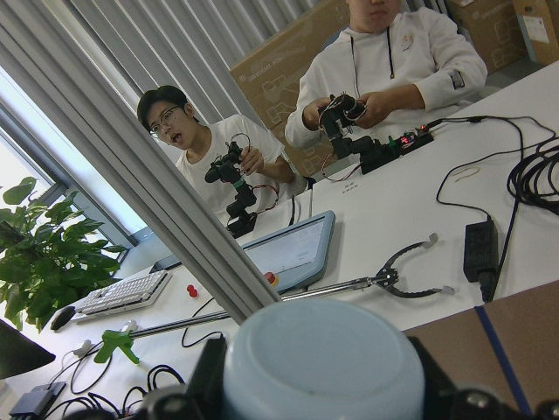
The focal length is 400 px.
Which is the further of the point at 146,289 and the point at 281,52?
the point at 281,52

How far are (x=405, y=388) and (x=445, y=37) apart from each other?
4.621 ft

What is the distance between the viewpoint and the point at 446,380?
0.122m

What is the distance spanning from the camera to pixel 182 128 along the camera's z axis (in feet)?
4.720

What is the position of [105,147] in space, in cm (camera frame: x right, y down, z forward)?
(-18.1, -6.1, 40.8)

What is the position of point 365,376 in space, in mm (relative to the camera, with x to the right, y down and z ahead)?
(23, 48, 115)

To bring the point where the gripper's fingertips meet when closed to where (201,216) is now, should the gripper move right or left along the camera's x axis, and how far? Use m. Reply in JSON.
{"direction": "left", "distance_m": 0.103}

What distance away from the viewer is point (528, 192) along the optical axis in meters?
0.700

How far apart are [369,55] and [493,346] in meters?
1.067

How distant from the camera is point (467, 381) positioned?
1.466 feet

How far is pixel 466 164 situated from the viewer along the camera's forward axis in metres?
0.867

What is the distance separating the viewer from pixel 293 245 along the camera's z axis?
3.108ft

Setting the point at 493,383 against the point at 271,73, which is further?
the point at 271,73

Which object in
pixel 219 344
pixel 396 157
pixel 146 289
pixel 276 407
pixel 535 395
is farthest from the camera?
pixel 146 289

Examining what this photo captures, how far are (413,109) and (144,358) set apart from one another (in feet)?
3.346

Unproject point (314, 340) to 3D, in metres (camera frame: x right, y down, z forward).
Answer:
(0.010, 0.042, 0.127)

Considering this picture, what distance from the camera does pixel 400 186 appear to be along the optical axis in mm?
945

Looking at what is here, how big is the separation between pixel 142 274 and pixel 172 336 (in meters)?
0.482

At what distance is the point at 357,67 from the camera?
4.334 feet

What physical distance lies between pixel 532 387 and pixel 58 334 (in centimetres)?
145.6

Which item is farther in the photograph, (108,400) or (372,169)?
(372,169)

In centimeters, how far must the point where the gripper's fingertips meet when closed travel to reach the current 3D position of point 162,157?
32.3

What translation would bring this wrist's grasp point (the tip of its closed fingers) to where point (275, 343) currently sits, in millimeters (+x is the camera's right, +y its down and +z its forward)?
(-14, -18, -34)

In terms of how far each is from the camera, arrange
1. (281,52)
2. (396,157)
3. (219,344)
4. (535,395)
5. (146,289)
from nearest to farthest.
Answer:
(219,344), (535,395), (396,157), (146,289), (281,52)

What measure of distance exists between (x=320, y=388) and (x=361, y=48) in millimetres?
1355

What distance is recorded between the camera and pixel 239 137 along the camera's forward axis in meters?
1.510

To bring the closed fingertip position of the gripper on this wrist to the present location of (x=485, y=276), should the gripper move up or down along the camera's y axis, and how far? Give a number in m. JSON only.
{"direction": "down", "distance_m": 0.042}
